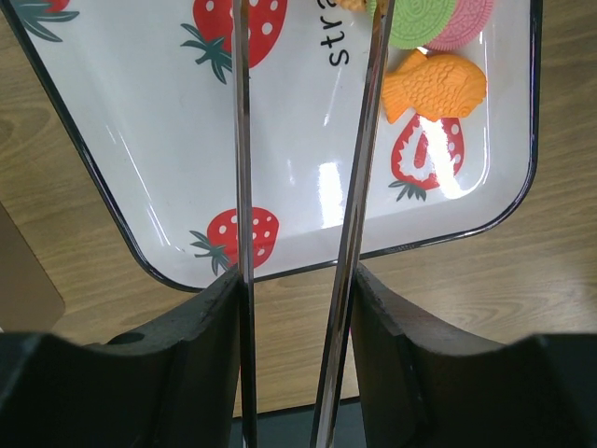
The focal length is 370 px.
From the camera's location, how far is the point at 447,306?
0.950 feet

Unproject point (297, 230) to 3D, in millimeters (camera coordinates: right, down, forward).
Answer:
(-3, 2, 254)

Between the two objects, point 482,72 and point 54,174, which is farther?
point 54,174

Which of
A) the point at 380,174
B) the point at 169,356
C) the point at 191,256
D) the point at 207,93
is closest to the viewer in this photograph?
the point at 169,356

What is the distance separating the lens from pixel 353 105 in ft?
0.71

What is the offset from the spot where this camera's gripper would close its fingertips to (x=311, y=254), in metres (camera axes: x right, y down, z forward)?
(0.008, 0.001, 0.105)

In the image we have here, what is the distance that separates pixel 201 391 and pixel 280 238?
17.8cm

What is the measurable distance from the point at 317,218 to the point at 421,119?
9.1 cm

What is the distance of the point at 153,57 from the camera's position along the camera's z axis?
0.671 ft

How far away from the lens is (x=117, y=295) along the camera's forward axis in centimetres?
28.4

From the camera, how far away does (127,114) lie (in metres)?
0.22

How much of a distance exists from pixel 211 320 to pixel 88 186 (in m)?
0.20

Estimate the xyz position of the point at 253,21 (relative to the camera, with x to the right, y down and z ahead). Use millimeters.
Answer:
(-26, -112, 197)

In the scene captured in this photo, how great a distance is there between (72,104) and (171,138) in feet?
0.18

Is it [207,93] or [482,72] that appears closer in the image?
[482,72]

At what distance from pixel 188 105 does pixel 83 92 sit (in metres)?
0.06

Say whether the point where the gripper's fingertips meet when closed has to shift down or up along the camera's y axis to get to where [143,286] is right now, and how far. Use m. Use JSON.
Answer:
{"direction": "down", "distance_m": 0.028}

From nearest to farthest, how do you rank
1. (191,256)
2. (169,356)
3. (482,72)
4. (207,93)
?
(169,356)
(482,72)
(207,93)
(191,256)

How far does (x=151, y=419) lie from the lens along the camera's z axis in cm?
6.0

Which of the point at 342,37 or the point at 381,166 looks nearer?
the point at 342,37

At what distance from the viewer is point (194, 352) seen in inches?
2.99

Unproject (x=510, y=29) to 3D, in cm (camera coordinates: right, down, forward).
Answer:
(11.2, -10.5, 19.3)

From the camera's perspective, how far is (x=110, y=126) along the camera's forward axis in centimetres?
22.0

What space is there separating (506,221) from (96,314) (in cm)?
32.1

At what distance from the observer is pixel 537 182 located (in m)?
0.24

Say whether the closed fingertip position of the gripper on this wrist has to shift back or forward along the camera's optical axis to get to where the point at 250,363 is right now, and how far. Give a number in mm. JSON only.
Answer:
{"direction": "back", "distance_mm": 21}

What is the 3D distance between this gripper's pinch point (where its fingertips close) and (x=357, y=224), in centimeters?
3.9
